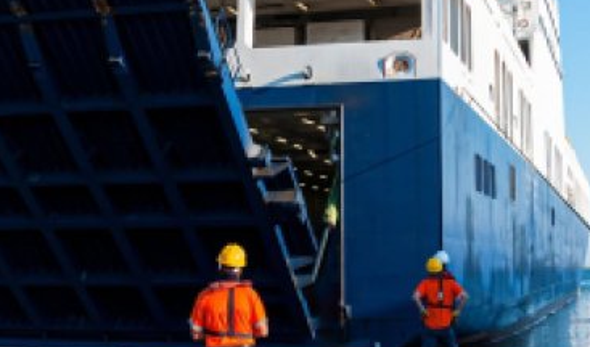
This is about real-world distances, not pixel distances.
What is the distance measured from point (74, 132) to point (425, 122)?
18.7 feet

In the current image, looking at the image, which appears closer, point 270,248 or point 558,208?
point 270,248

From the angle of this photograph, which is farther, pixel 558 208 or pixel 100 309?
pixel 558 208

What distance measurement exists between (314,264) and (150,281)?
278cm

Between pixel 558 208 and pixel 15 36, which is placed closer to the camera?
pixel 15 36

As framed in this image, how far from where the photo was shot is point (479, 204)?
20.1 metres

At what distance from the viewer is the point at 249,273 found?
15691 millimetres

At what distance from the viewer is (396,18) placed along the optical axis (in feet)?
68.6

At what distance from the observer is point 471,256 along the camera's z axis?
748 inches

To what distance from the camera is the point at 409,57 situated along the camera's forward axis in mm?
16186

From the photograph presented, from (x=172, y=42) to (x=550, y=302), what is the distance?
2928 cm

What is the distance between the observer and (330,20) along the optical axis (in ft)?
69.8

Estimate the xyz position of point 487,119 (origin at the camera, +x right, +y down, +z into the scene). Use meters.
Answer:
(4.53, -1.26, 21.56)

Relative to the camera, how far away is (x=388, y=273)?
16.1 m

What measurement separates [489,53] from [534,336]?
1138 centimetres

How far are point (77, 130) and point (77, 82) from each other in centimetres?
88

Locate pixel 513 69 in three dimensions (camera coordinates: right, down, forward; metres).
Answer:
(6.84, -3.24, 28.58)

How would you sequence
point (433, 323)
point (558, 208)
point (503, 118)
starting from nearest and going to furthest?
point (433, 323) → point (503, 118) → point (558, 208)

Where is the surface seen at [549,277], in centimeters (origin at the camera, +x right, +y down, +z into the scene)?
(1027, 421, 3712)

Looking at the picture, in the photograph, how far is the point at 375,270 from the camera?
53.0ft

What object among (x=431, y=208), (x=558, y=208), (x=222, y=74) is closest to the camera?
(x=222, y=74)

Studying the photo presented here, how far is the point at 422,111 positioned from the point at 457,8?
3688 mm

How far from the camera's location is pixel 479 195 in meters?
20.2
